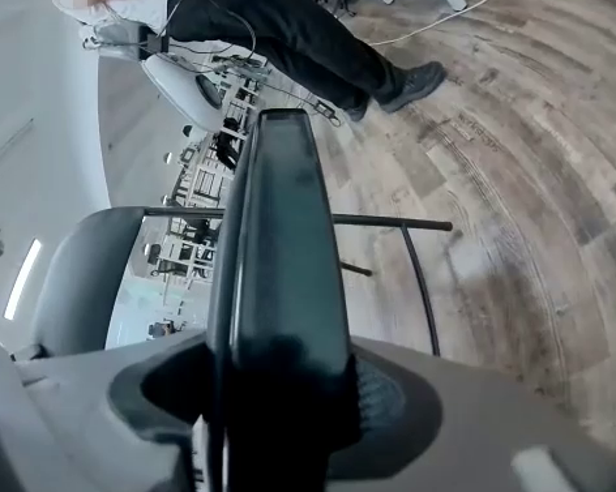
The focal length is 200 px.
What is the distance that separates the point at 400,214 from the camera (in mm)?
679

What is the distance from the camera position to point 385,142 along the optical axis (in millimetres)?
785

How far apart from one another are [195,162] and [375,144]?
2.617 meters

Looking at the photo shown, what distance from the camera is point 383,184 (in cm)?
76.3

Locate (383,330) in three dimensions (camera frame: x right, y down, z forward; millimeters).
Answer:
(252, 278, 622)

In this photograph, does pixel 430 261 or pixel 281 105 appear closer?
pixel 430 261

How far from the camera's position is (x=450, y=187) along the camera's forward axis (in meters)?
0.542

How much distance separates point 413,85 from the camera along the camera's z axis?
0.644 m

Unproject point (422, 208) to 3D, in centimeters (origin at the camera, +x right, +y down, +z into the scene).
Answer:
(37.8, -11.9, 61.3)

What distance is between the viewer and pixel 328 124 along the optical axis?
3.926 ft

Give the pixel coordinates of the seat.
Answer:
(282, 235)

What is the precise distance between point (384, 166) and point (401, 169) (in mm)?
89

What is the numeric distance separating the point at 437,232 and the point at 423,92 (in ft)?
1.902

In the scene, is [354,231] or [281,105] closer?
[354,231]

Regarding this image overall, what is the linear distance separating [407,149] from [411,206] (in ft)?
0.790

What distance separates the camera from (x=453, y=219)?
20.66 inches

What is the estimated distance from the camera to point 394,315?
608mm

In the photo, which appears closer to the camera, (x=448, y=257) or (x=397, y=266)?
(x=448, y=257)
